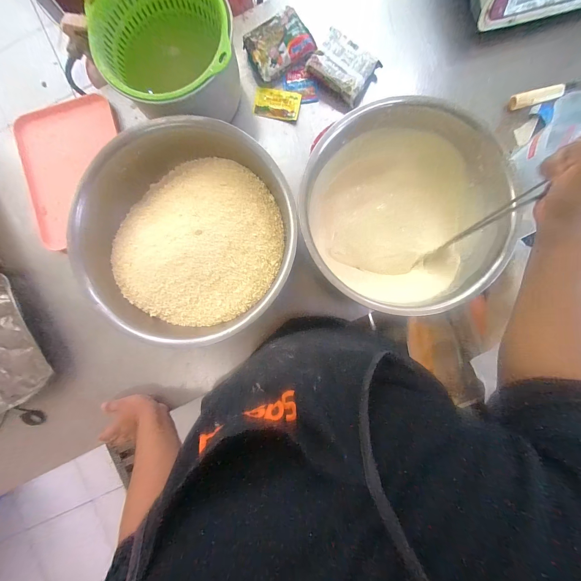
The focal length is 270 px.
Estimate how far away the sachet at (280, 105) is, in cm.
57.4
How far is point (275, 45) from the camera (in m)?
0.539
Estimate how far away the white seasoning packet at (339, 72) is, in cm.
54.8
